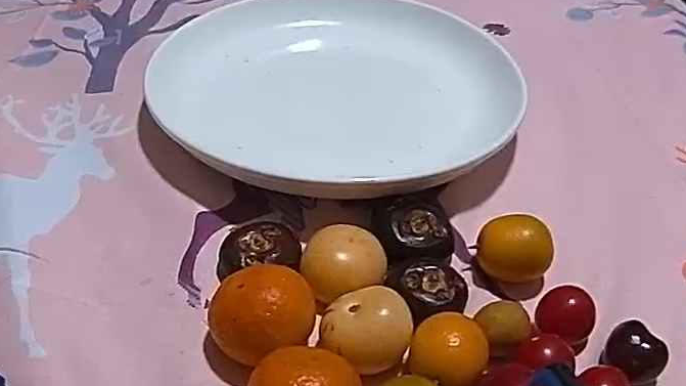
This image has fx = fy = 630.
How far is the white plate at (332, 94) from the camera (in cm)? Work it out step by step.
True span ~ 25.1 cm
Opposite edges: (145, 95), (526, 95)
Apparent span = 526 - 145 = 381 px
Distance = focal length * true span / apparent span = 630 * 25.1 / 381 = 41.5 cm
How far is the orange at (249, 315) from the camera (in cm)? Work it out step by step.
True span ~ 4.7 cm
Opposite edges: (209, 332), (310, 291)
Apparent span = sqrt((310 - 209)**2 + (332 - 291)**2) = 109 px
Distance = focal length * true span / apparent span = 630 * 4.7 / 109 = 27.2 cm
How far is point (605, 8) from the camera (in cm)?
58.1
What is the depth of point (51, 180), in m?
0.381
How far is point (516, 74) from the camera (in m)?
0.405
